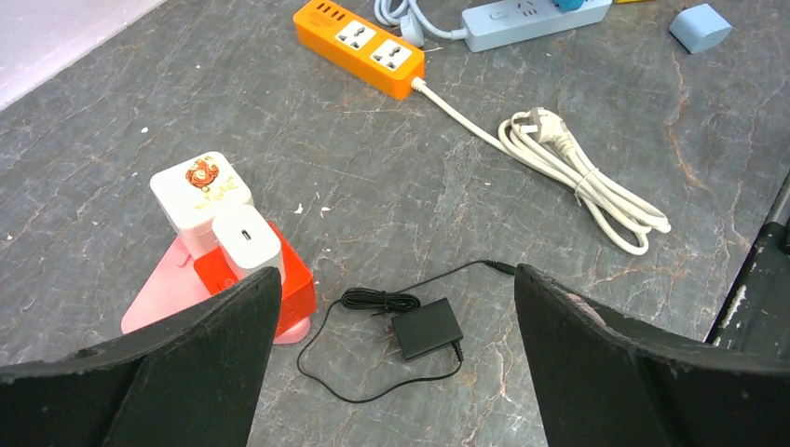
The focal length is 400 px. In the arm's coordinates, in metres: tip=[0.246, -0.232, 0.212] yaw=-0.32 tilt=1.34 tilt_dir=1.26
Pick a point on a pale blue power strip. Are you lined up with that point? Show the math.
Pale blue power strip: at (506, 22)
Going straight down, the gripper lands at: (409, 351)
Offset right in the image ≈ 0.114 m
Offset up in the image ≈ 0.349 m
Image right, in the arm's axes = (cos(yaw), sin(yaw)) = (cos(-0.32), sin(-0.32)) = (0.949, -0.315)
Image up, in the arm's axes = (-sin(yaw), cos(yaw)) = (0.315, 0.949)
Move = offset right × image right + offset up × image up = 0.114 × (0.949, -0.315) + 0.349 × (0.315, 0.949) = (0.218, 0.295) m
New position = tip + move = (0.246, -0.232) + (0.218, 0.295) = (0.464, 0.063) m
Length of the move = √(0.218² + 0.295²) = 0.367 m
Lined up (within 0.02 m)? 0.367 ≥ 0.02, so no
